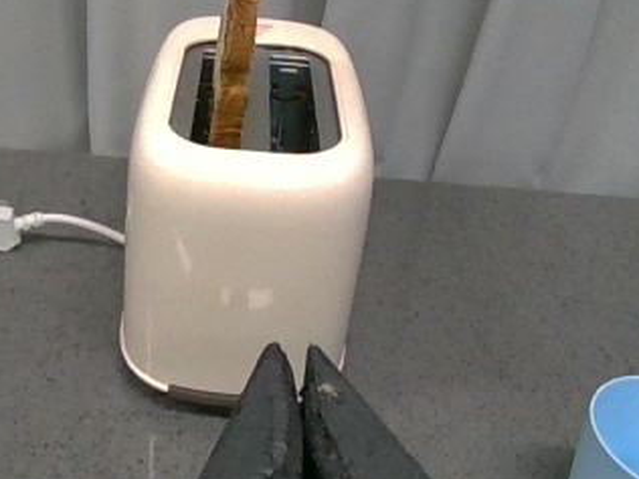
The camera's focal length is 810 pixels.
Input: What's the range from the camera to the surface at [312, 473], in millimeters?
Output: 83 millimeters
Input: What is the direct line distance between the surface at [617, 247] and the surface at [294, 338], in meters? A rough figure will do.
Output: 0.36 meters
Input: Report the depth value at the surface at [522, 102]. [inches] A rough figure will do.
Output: 27 inches
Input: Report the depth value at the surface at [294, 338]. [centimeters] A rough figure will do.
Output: 44 centimeters
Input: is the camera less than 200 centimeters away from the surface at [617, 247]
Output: Yes
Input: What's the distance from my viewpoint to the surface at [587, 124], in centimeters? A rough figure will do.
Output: 71 centimeters
